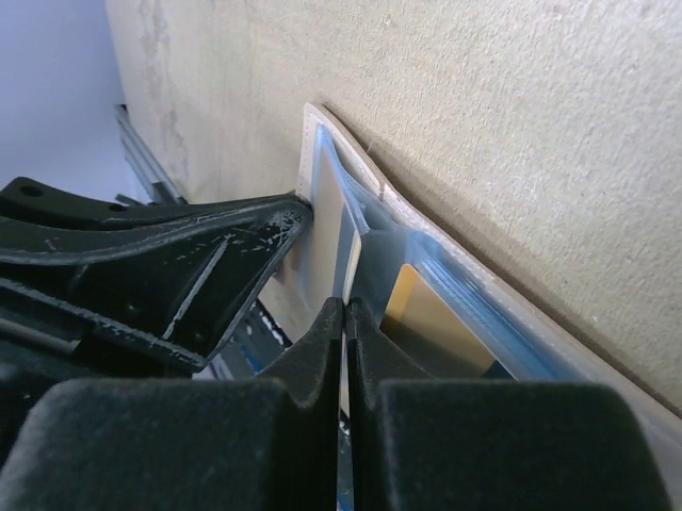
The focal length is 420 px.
I want to know how far point (44, 250) is from the camera.

It's roughly 143 mm from the lens.

Less than 700 mm between the lens and point (58, 110)? Reply YES or NO.

YES

How far away from the viewer does point (433, 102) sit?

I'd say 115 mm.

Is point (630, 177) out past 42 mm from the camera? Reply YES or NO.

YES

